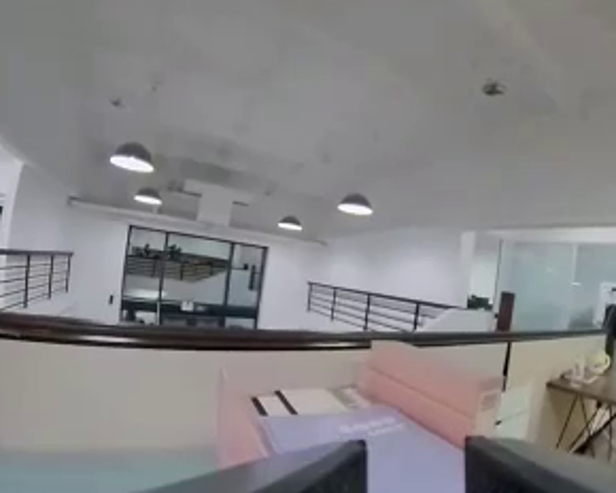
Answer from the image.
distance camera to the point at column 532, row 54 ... 237.3 centimeters
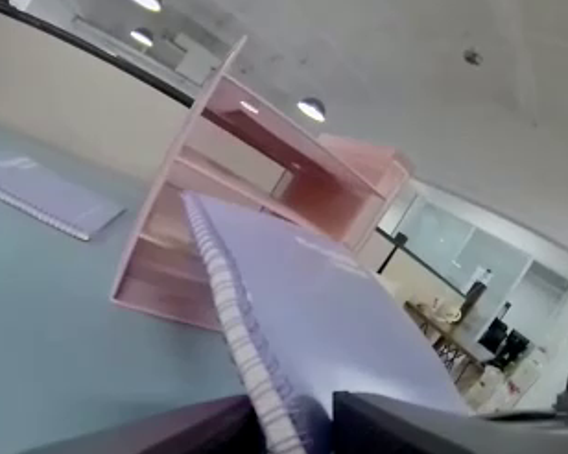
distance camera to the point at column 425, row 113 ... 397.6 centimeters
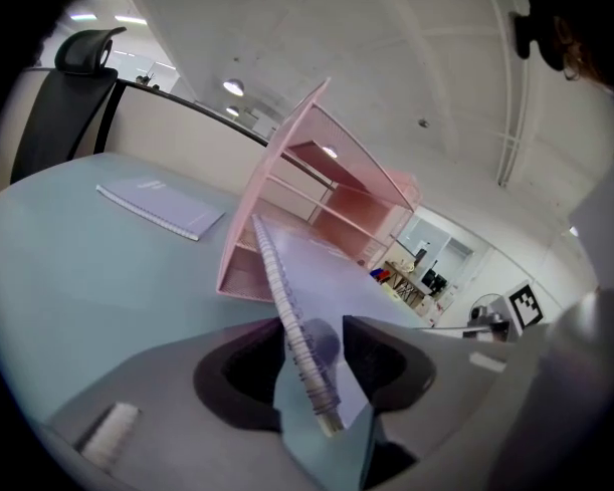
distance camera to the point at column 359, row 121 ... 323.7 centimeters
